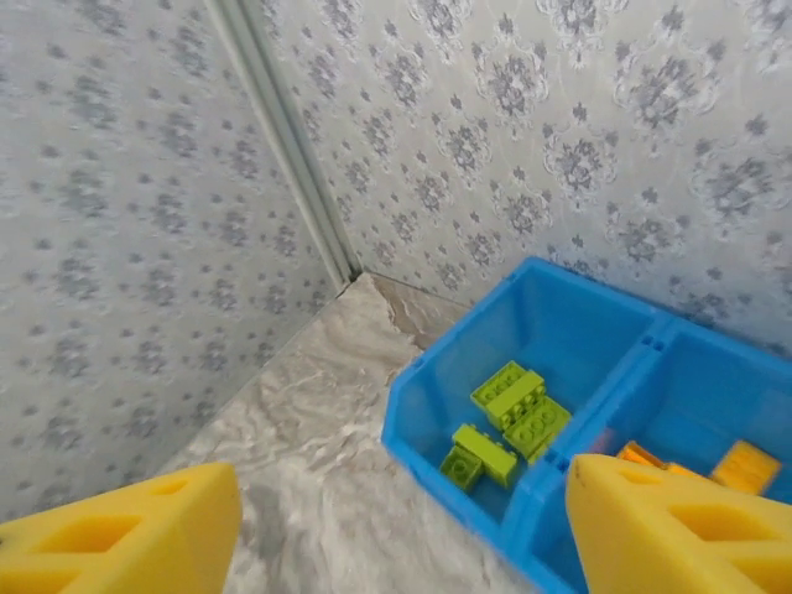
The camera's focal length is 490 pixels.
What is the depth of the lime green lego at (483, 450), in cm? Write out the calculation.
True size ≈ 6.4 cm
Edges: (458, 431), (512, 473)
Size in the image = √((512 − 458)² + (473 − 431)²) = 68 px
Distance from the camera = focal length × true size / size in the image = 490 × 6.4 / 68 = 46.1 cm
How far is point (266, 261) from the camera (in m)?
0.669
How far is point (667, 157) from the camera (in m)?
0.358
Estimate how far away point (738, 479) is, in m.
0.393
